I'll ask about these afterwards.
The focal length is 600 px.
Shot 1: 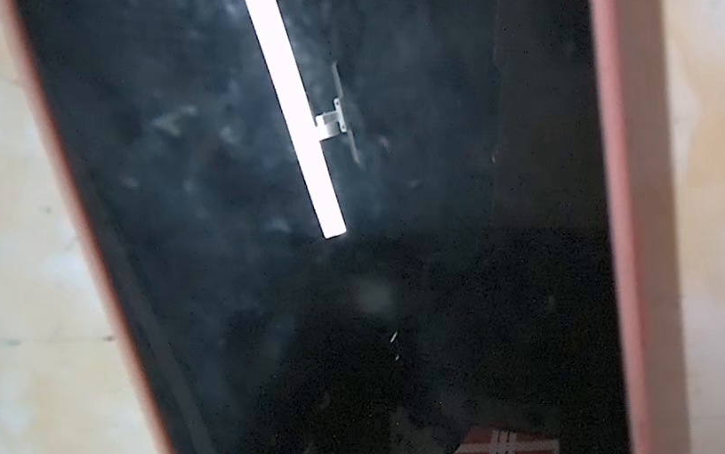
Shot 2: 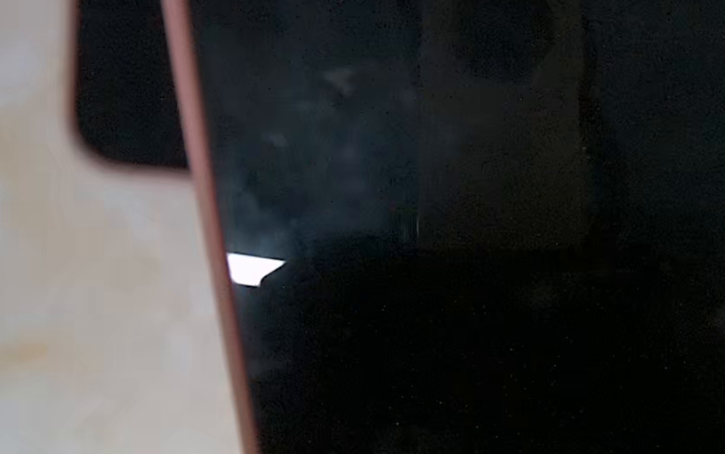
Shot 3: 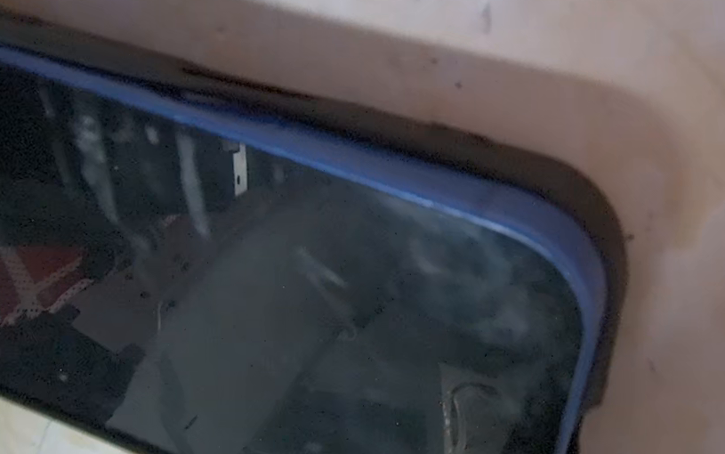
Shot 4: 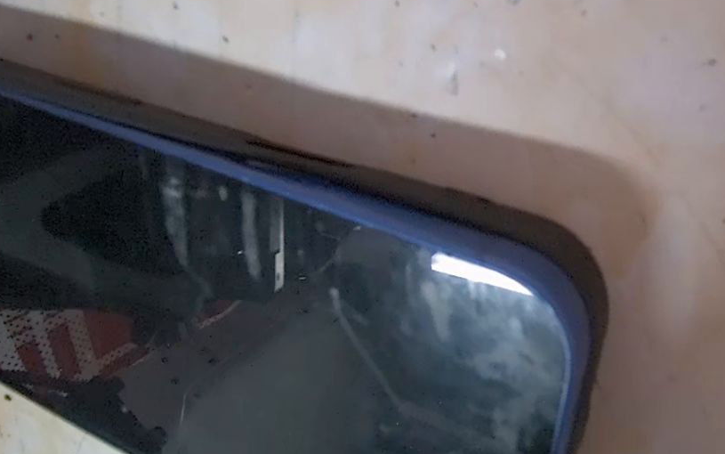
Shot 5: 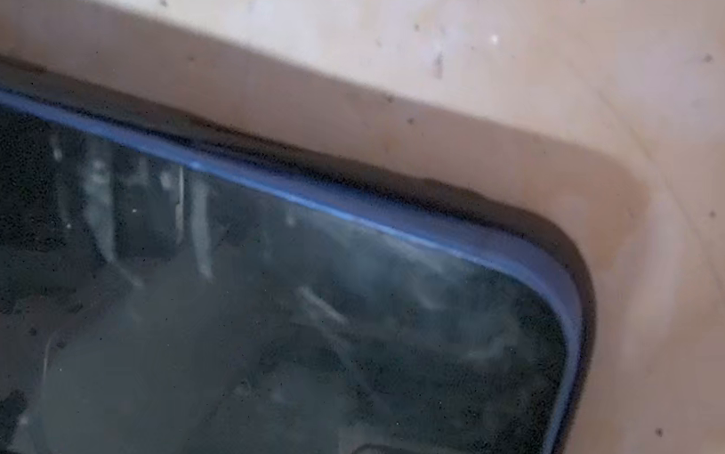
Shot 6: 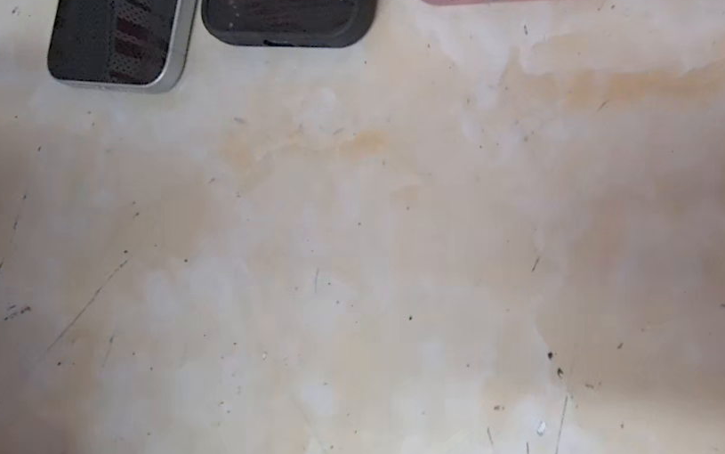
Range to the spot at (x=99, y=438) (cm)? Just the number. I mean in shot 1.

11.8

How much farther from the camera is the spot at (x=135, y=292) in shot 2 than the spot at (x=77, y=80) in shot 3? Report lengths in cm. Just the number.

9.2

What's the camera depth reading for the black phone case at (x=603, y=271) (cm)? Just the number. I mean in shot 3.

6.8

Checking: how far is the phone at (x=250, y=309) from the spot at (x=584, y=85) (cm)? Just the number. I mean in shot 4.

6.4

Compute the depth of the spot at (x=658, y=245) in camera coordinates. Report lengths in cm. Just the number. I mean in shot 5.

7.8

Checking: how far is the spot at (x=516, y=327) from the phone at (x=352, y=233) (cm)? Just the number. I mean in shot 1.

2.7

